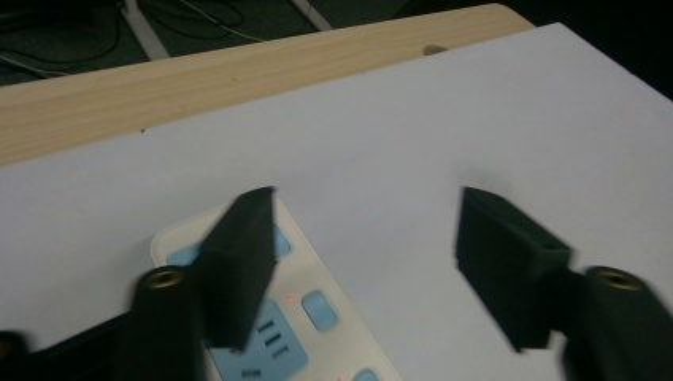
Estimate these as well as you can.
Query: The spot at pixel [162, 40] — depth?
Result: 1.264 m
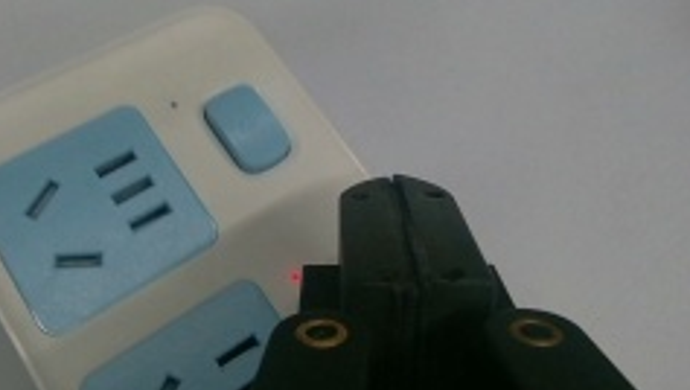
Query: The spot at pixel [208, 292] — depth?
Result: 0.111 m
